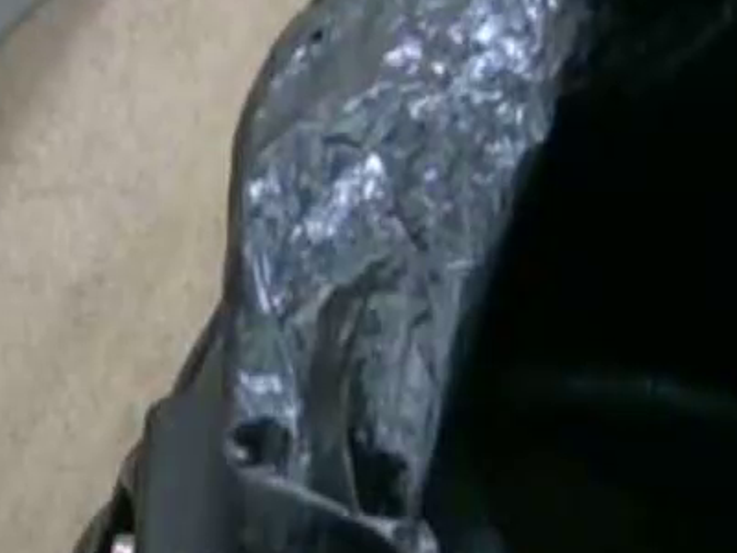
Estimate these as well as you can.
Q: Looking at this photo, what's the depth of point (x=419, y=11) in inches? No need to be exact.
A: 5
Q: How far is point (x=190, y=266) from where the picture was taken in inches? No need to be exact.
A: 23
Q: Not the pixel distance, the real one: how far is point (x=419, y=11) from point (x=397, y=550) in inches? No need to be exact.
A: 2
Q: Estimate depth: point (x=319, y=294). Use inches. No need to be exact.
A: 4
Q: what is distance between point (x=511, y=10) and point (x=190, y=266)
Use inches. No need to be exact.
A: 18
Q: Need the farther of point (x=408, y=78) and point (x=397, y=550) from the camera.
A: point (x=408, y=78)
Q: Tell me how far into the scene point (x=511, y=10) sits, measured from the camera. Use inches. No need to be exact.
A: 5
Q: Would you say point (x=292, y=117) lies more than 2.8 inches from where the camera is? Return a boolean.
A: true
